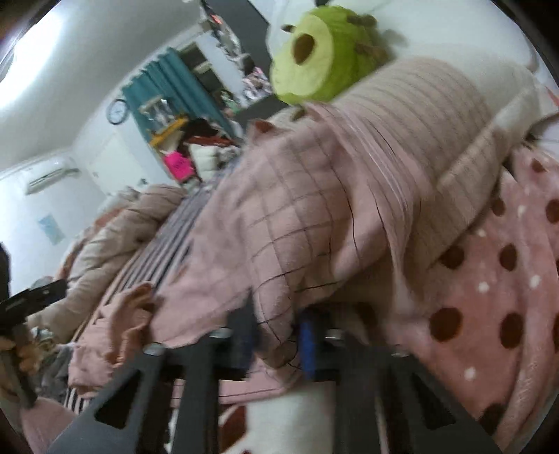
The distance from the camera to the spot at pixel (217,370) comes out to 6.2 centimeters.
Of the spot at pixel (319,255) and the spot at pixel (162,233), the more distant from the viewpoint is the spot at pixel (162,233).
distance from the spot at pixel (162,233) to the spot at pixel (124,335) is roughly 73.2 centimeters
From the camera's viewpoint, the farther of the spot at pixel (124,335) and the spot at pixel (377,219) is the spot at pixel (124,335).
